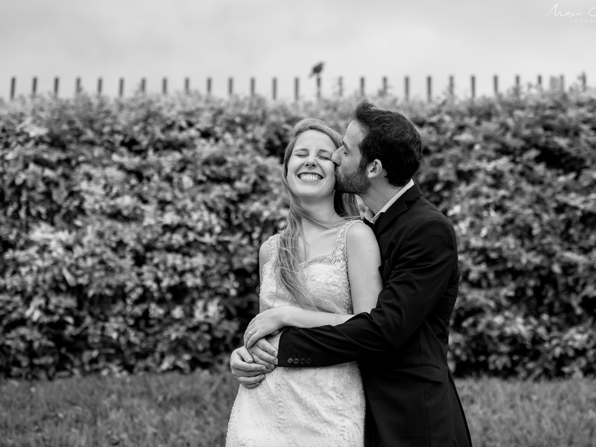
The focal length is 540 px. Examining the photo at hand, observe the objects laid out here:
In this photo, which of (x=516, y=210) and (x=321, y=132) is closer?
(x=321, y=132)

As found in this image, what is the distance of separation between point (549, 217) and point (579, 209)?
1.21ft

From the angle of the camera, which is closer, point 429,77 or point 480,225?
point 480,225

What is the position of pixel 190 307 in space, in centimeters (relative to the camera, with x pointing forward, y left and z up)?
(564, 111, -87)

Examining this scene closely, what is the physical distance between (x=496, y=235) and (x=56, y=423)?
168 inches

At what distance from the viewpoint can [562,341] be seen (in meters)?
5.31

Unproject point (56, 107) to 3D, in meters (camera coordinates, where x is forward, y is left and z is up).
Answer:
(6.06, 2.67, 1.28)

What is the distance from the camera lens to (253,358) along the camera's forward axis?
2.39 meters

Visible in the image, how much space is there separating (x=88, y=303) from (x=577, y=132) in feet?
17.8

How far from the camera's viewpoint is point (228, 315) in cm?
579

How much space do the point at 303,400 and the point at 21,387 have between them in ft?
12.4

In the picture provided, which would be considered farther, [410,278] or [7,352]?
[7,352]

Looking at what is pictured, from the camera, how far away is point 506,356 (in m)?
5.35

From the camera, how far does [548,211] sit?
5.45 meters

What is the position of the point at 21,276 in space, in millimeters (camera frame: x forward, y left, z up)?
(5583, 2815, -539)

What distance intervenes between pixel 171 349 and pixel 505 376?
3461mm

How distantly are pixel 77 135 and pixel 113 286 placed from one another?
1.77m

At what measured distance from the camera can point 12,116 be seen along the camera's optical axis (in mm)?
5964

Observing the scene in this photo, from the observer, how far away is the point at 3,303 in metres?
5.58

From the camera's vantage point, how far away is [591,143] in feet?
18.4

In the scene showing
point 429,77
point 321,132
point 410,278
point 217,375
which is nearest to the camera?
point 410,278

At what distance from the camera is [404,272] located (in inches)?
85.2

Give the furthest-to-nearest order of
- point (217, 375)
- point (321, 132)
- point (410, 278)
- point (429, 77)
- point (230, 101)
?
point (429, 77)
point (230, 101)
point (217, 375)
point (321, 132)
point (410, 278)
